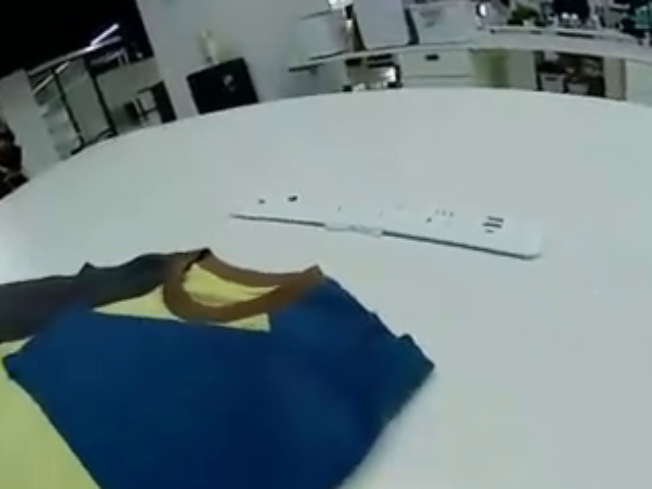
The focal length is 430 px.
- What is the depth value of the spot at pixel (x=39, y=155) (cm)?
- 475.8 centimeters, roughly.
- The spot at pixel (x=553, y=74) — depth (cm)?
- I'd estimate 369.2 centimeters.
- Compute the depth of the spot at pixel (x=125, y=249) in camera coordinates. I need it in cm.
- 42.8 centimeters, roughly.
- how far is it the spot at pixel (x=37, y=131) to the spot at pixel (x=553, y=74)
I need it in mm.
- That's roughly 6134 millimeters.
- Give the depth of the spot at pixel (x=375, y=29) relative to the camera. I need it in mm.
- 2121 millimeters or so.
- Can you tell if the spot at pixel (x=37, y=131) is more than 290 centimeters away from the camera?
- Yes
